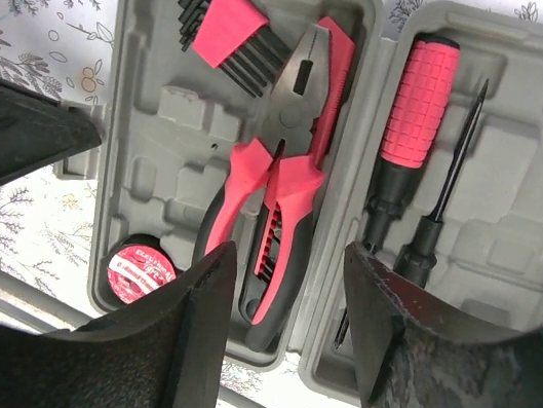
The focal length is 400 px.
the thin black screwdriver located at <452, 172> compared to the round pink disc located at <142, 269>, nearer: The thin black screwdriver.
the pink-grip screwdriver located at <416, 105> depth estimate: 16.9 centimeters.
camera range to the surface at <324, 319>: 20.9 centimeters.
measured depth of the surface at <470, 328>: 6.9 centimeters.
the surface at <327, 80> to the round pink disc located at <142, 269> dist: 14.3 centimeters.
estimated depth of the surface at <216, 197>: 19.8 centimeters.
